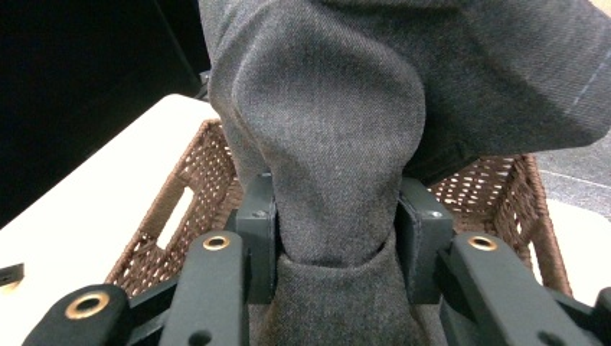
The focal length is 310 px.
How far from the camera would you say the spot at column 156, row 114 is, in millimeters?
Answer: 677 millimeters
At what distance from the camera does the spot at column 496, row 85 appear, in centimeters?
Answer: 6.9 centimeters
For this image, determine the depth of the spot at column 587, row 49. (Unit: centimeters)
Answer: 6.3 centimeters
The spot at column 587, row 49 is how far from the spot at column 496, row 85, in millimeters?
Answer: 16 millimeters
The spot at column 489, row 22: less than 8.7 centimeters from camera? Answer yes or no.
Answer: yes
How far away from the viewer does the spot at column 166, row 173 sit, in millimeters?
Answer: 553 millimeters
